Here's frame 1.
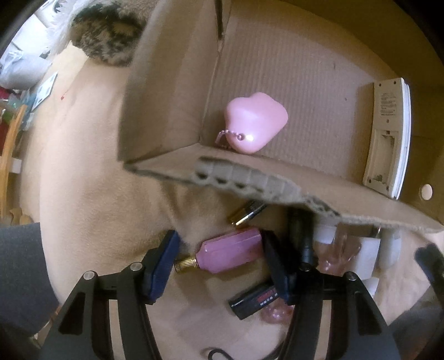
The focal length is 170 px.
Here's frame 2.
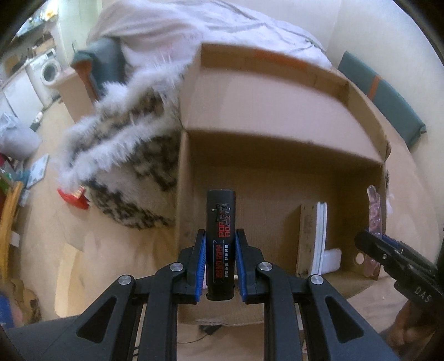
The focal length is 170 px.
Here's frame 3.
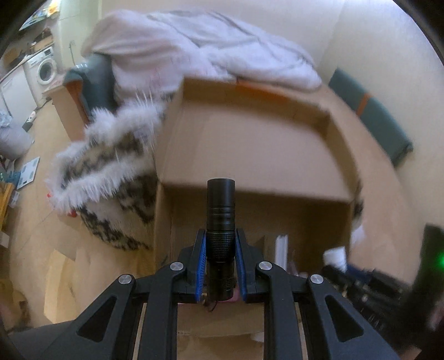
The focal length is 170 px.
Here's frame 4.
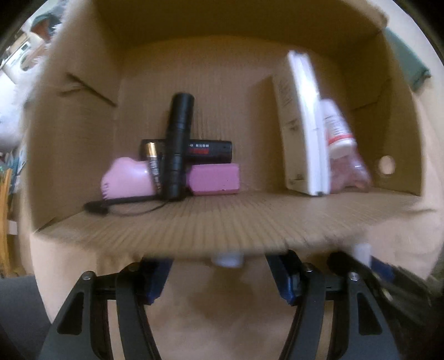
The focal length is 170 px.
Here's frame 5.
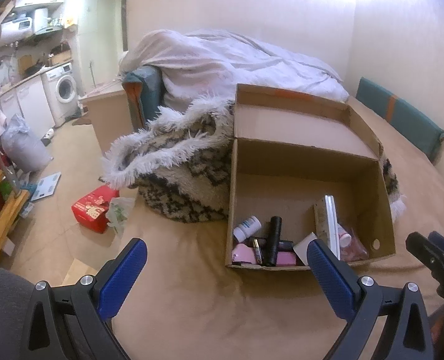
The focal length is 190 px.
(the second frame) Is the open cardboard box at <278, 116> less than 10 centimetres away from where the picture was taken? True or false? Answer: False.
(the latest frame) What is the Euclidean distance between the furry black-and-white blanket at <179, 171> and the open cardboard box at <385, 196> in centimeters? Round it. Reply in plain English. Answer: 37 centimetres or so.
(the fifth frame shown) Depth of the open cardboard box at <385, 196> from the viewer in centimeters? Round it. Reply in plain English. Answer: Its depth is about 25 centimetres.
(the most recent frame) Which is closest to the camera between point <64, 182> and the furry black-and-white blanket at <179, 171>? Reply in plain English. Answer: Looks like the furry black-and-white blanket at <179, 171>.
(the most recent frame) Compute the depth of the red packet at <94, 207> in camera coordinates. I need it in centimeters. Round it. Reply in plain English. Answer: 79 centimetres, roughly.
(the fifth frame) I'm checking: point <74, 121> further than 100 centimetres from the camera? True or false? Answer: True.
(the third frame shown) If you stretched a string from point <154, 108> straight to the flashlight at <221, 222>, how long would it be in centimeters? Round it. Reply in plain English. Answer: Straight line: 17 centimetres.
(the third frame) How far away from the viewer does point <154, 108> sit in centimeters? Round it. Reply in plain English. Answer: That's 19 centimetres.
